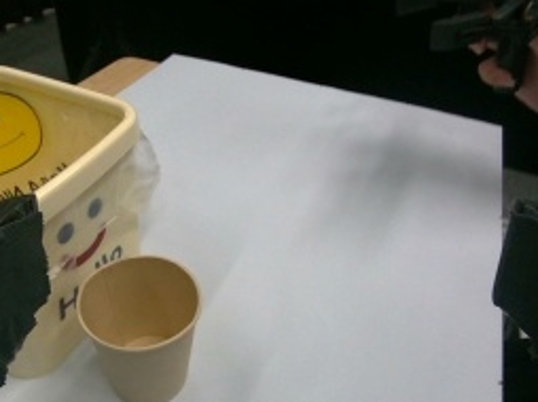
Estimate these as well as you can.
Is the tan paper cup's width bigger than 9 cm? No.
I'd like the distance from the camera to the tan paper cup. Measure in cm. 32 cm.
